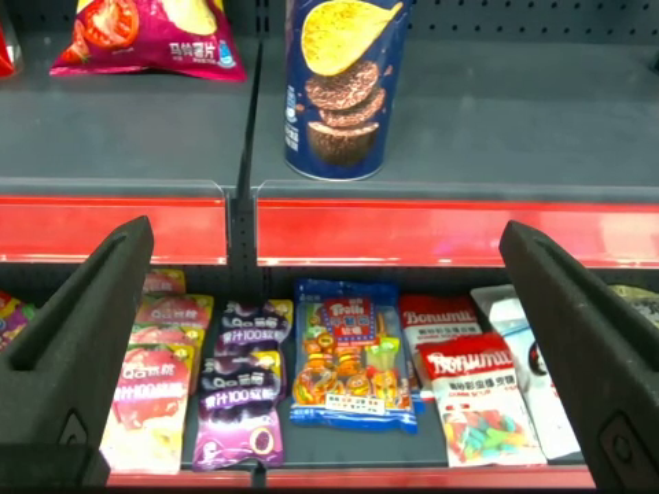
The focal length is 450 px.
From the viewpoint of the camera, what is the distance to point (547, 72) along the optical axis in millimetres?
447

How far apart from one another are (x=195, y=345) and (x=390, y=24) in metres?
0.535

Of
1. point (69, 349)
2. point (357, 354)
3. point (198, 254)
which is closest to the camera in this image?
point (69, 349)

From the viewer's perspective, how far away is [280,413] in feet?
1.933

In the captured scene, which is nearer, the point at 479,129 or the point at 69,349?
the point at 69,349

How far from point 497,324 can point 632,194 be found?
427 mm

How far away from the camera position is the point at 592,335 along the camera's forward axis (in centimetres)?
8.9

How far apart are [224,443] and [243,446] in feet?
0.082

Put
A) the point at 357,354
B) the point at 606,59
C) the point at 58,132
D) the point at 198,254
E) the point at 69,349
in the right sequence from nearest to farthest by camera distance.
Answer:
the point at 69,349 < the point at 198,254 < the point at 58,132 < the point at 606,59 < the point at 357,354

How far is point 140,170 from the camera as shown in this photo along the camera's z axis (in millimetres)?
271

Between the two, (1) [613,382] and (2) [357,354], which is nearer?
(1) [613,382]

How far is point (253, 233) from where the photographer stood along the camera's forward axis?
26.9 centimetres

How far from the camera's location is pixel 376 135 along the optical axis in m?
0.261

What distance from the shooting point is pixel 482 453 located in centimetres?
57.5

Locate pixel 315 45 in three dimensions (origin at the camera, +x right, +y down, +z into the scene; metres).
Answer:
(-0.008, -0.101, 0.227)

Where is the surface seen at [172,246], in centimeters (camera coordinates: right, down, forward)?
(-9.4, 0.0, 26.2)

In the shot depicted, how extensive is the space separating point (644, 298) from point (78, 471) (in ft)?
2.995

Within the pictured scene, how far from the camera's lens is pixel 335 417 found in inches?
22.63

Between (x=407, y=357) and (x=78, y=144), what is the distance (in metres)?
0.518

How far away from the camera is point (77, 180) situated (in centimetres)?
25.7

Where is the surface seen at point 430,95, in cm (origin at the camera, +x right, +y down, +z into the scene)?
(8.5, -12.9, 39.0)

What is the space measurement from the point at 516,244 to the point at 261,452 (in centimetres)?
51.8

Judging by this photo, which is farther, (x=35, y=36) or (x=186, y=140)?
(x=35, y=36)
